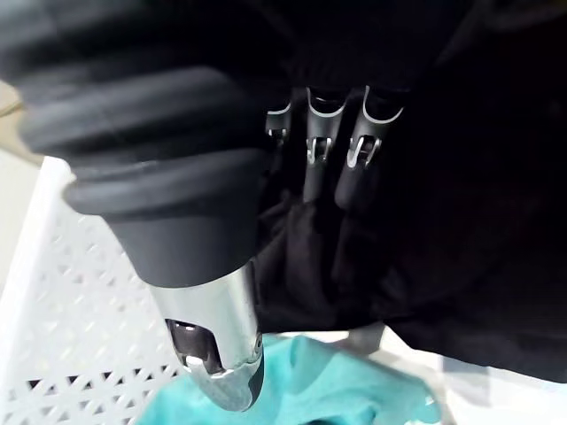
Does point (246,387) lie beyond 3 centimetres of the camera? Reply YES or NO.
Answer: YES
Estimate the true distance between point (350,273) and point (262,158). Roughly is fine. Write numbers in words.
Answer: twelve centimetres
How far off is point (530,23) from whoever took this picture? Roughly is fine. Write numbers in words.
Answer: nine centimetres
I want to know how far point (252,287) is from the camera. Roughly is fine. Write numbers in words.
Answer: seven centimetres
